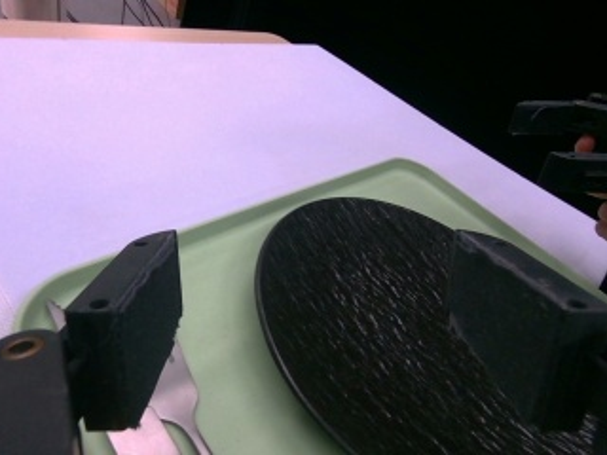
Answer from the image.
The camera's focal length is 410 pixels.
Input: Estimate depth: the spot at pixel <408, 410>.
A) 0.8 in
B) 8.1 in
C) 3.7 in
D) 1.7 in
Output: B
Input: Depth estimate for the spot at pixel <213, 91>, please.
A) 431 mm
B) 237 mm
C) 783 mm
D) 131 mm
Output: A
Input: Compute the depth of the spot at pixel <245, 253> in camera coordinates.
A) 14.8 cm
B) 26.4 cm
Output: B
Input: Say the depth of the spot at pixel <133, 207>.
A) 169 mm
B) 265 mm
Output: B
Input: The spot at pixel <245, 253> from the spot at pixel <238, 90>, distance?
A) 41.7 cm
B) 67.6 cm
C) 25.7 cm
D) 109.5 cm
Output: C
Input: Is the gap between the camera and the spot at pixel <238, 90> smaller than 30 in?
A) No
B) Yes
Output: B
